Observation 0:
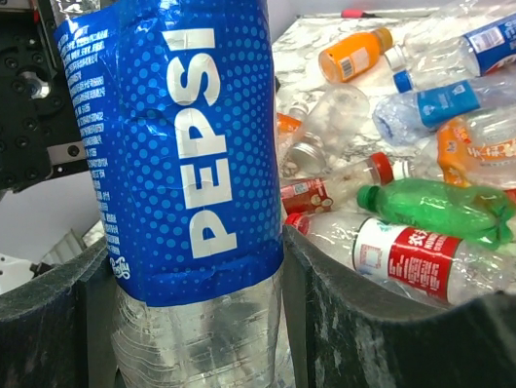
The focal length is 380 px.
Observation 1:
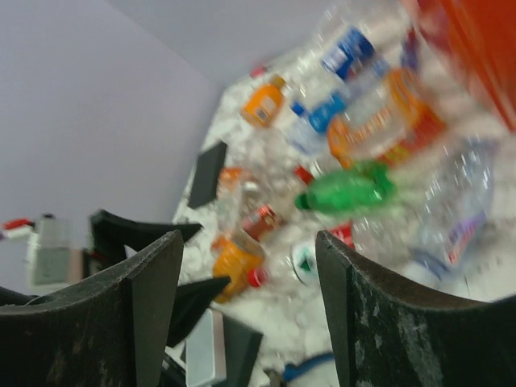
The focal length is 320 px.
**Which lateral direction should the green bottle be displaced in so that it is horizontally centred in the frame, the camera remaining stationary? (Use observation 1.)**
left

